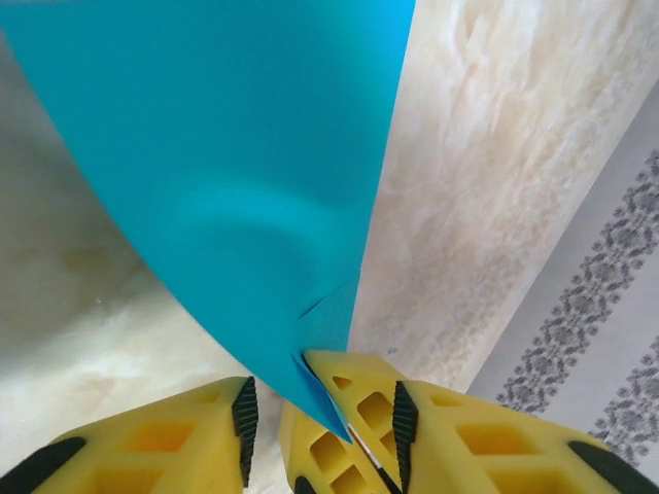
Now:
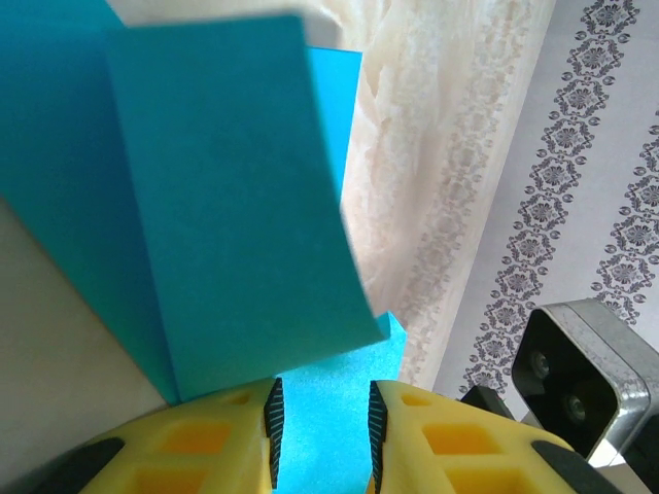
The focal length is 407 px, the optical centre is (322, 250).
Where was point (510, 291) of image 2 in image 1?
[552, 343]
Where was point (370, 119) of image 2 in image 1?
[459, 55]
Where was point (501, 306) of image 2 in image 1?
[541, 354]
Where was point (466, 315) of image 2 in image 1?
[503, 354]
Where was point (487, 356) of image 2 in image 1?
[515, 399]
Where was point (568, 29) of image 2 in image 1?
out of view
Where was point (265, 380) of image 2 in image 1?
on the gripper
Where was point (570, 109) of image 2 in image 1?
out of view
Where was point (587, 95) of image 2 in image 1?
out of view
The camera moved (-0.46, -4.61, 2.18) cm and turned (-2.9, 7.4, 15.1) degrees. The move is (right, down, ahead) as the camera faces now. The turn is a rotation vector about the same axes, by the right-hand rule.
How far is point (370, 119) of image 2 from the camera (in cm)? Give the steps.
Match in image 1: (459, 55)
Lens distortion: small
Corrected for the turn = (459, 55) rotated by (2.9, -7.4, -15.1) degrees = (349, 12)
Parallax in y = 12 - 119 = -107 px
Pixels from centre = 12 - 250 = -238 px
Depth = (focal length * move down - pixels from centre * move ahead) / parallax = (407 * (-4.61) - (-238) * 2.18) / (-107) = (-1876.27 - (-518.84)) / (-107) = -1357.43 / (-107) = 12.7 cm
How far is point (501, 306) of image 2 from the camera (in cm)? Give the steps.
Match in image 1: (541, 354)
Lens distortion: small
Corrected for the turn = (541, 354) rotated by (2.9, -7.4, -15.1) degrees = (492, 277)
Parallax in y = 277 - 306 = -29 px
Pixels from centre = 277 - 250 = 27 px
Depth = (focal length * move down - pixels from centre * move ahead) / parallax = (407 * (-4.61) - 27 * 2.18) / (-29) = (-1876.27 - 58.86) / (-29) = -1935.13 / (-29) = 66.7 cm
